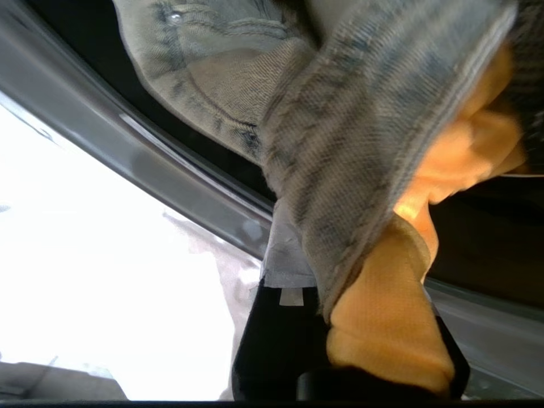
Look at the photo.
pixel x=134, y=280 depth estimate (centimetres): 58.2
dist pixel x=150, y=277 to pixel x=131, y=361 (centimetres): 13.1
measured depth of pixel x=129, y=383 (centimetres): 57.2
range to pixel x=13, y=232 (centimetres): 54.5
